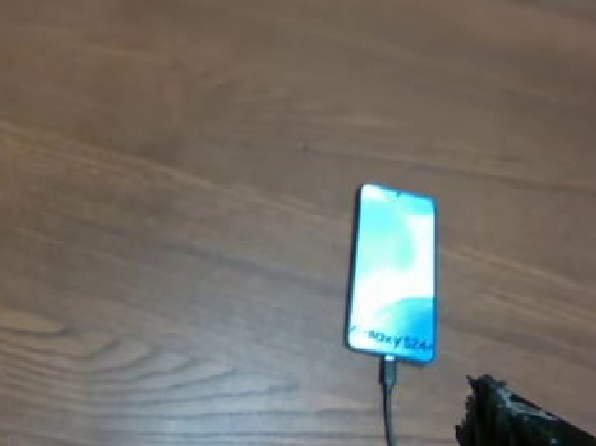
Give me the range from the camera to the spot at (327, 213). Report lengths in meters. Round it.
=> 0.50 m
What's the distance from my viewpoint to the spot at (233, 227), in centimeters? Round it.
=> 47 cm
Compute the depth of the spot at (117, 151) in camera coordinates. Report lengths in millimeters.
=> 466 mm
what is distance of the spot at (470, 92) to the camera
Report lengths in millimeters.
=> 618 mm
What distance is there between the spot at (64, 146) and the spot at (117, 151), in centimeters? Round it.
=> 5 cm
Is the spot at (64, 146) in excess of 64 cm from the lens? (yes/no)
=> no
